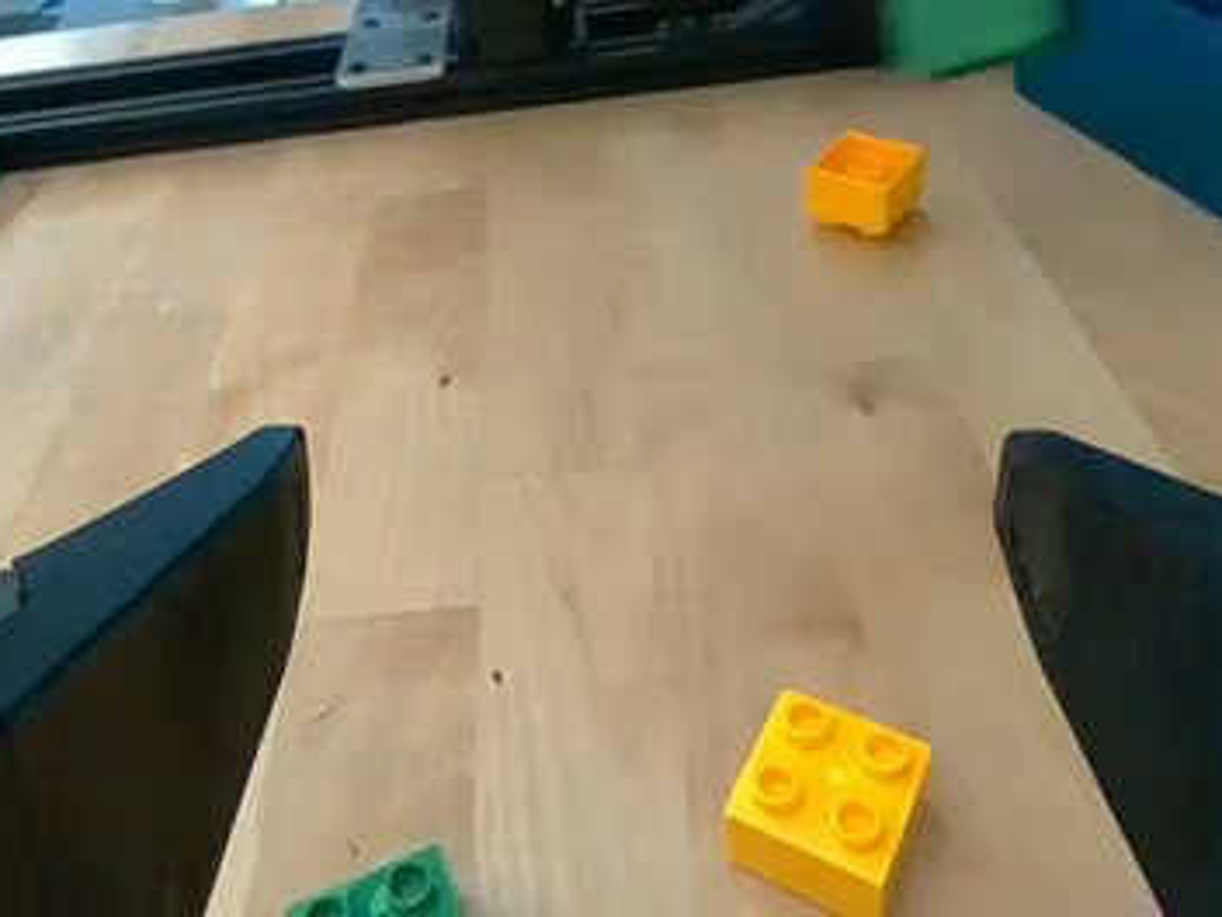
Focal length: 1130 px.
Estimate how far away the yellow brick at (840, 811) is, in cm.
20.4
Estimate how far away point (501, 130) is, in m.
0.502
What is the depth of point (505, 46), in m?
0.508
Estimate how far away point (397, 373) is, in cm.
37.0
